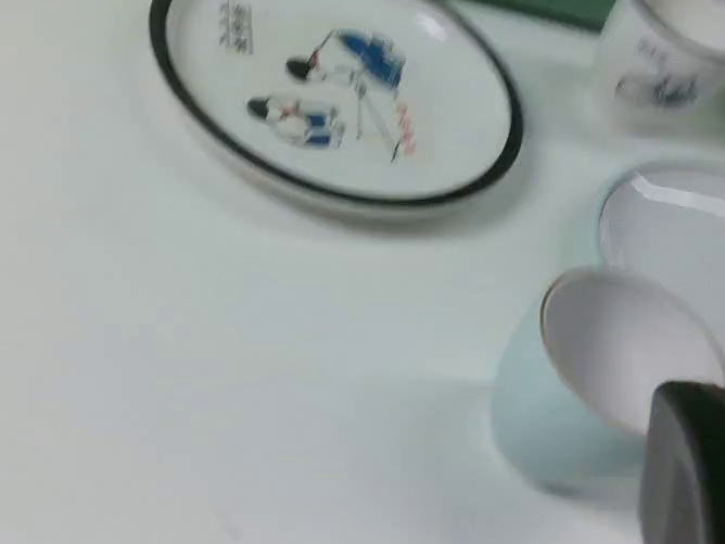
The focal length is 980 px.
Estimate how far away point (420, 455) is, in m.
0.369
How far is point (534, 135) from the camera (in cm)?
52.2
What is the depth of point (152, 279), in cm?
37.9
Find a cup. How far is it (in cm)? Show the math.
Position in the image: (610, 338)
Edges: (511, 464), (675, 298)
Apparent span = √((675 - 511)² + (464 - 298)²) = 233 px
Real span ≈ 8.9 cm
Distance from the camera = focal length × real span / apparent span = 980 × 8.9 / 233 = 37.4 cm
